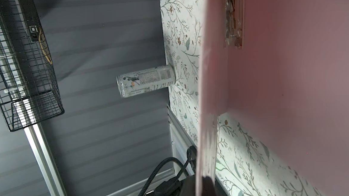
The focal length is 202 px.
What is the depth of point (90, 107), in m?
0.603
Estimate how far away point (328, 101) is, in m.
0.174
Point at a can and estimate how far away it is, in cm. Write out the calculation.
Pixel: (145, 81)
Opposite edges: (144, 70), (148, 91)
Apparent size = sqrt((148 - 144)**2 + (91 - 70)**2) = 21 px
Physical size ~ 5.5 cm
Depth = focal length * physical size / apparent size = 202 * 5.5 / 21 = 52.9 cm
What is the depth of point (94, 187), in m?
0.687
